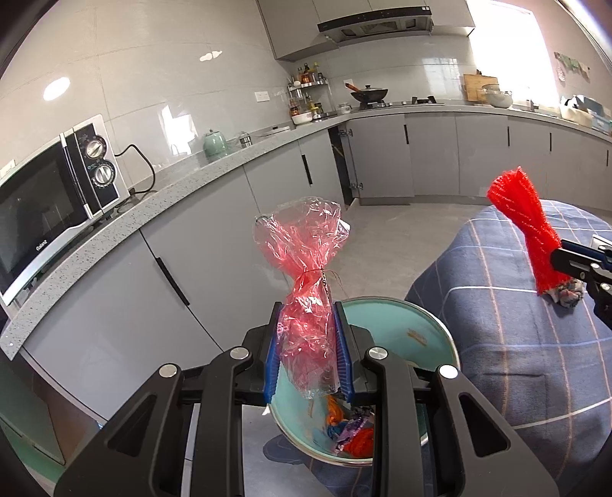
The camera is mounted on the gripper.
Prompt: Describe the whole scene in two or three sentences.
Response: This is a kitchen with grey cabinets, a speckled countertop, a microwave on the left and a wok under a range hood at the back. In front, a black gripper with blue pads has a crumpled, reddish clear wrapper between its fingers, above a teal basin with colourful scraps in it. On the right, another black gripper holds a red mesh item over a blue plaid cloth.

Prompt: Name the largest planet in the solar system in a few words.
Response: Jupiter is the largest.

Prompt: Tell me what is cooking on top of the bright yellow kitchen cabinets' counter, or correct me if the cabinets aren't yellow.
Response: The cabinets are grey, not yellow.

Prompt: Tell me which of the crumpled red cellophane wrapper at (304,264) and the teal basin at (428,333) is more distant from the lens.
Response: the teal basin

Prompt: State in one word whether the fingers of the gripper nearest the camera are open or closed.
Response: Open

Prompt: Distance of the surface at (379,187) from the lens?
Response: 178.4 cm

